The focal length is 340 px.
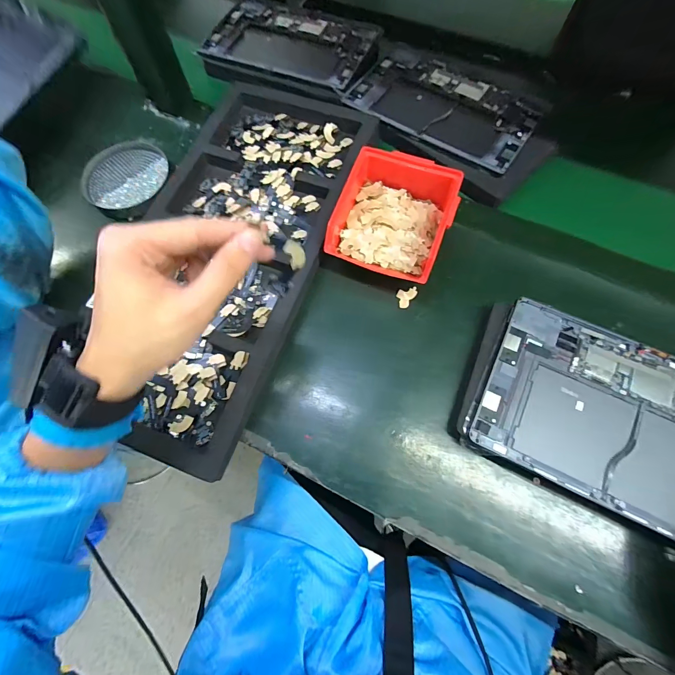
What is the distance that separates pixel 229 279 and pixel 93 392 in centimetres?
11.1

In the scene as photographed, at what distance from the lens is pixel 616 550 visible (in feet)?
0.995

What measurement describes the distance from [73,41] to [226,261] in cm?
55.3

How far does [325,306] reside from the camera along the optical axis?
406mm

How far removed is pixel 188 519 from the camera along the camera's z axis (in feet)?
3.159

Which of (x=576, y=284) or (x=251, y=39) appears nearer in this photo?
(x=576, y=284)

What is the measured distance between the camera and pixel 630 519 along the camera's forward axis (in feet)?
0.970

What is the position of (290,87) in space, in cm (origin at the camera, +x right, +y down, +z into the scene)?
(-6.9, -36.8, 50.1)

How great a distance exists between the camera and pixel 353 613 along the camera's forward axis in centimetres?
37.6

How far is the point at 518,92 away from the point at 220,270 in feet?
1.731

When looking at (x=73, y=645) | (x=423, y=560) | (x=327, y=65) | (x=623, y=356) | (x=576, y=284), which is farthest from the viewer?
(x=73, y=645)

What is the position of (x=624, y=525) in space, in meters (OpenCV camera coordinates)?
(0.254, 0.166, 0.301)

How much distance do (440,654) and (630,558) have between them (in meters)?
0.210

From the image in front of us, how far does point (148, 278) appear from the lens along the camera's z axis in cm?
20.9

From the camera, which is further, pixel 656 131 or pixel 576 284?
pixel 656 131

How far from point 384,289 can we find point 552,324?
0.183 meters

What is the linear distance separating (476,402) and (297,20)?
2.150ft

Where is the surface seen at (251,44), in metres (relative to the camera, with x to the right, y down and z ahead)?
(-0.138, -0.468, 0.543)

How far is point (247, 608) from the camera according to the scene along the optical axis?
0.413 m

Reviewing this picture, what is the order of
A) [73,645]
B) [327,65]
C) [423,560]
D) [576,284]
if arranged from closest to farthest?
[576,284] < [423,560] < [327,65] < [73,645]

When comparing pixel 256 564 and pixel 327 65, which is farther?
pixel 327 65

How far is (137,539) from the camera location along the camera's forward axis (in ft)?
3.253

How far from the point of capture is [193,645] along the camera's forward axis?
1.345ft
